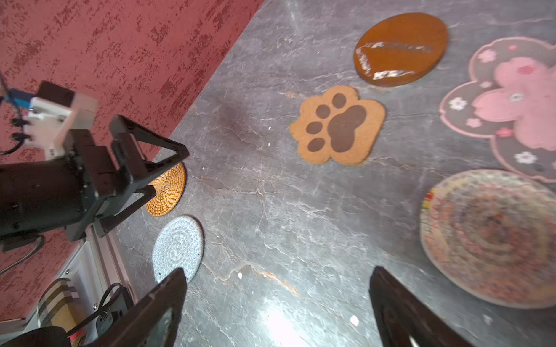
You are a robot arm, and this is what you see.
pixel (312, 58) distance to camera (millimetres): 342
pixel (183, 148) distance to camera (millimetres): 241
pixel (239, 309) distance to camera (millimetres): 256
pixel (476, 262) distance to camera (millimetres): 175
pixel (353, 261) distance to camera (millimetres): 220
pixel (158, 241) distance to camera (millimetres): 347
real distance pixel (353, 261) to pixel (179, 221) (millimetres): 276
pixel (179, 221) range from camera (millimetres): 340
